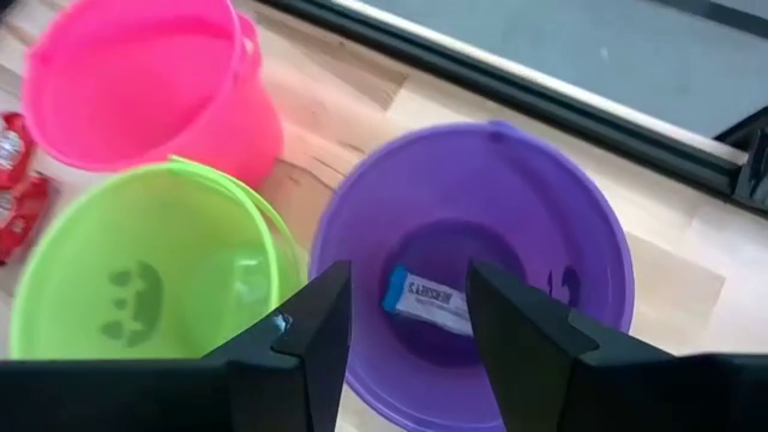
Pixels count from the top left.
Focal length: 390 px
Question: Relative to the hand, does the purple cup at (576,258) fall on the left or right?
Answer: right

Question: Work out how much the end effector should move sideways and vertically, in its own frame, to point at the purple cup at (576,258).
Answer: right by 9.7 cm, down by 4.3 cm

